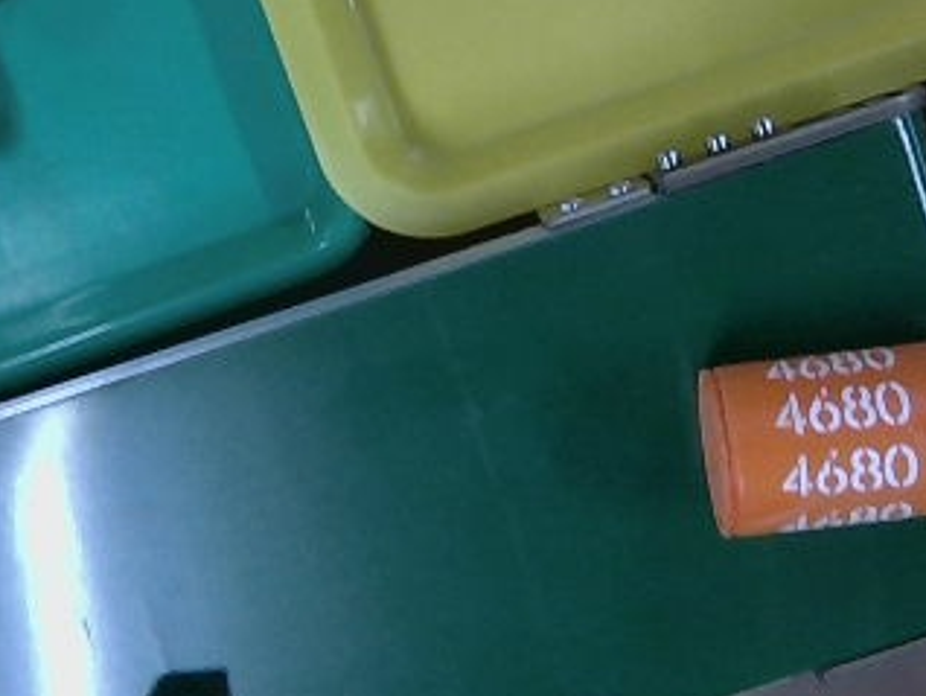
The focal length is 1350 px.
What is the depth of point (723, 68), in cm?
44.4
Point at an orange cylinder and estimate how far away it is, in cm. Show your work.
Location: (831, 438)
Opposite edges: (855, 352), (875, 520)
Size in pixels = sqrt((875 - 855)**2 + (520 - 352)**2) = 169 px
Physical size ~ 4.5 cm
Distance = focal length * physical size / size in pixels = 1350 * 4.5 / 169 = 35.9 cm
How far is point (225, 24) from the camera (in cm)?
44.0
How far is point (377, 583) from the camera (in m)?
0.391
